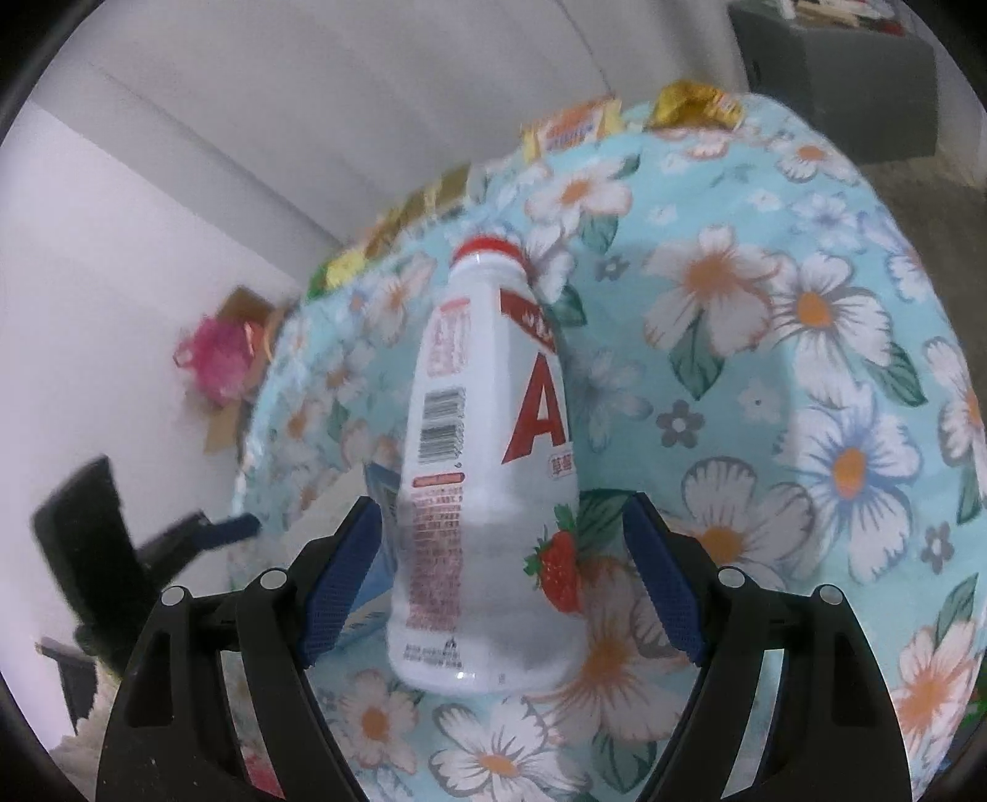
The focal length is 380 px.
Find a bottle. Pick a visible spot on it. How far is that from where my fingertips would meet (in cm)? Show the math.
Where the fingertips would meet: pixel (507, 512), depth ≈ 12.9 cm
Bottle: pixel (494, 469), depth ≈ 10.5 cm
Ahead = object depth - fingertip depth = 10.5 - 12.9 = -2.4 cm
Right of the fingertips ≈ -0.4 cm
Down from the fingertips ≈ -1.9 cm
Straight-line distance = sqrt(ahead^2 + right^2 + down^2) = sqrt((-2.4)^2 + (-0.4)^2 + (-1.9)^2) = 3.1 cm
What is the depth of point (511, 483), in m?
0.10
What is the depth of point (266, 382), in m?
0.35
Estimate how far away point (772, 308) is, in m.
0.11
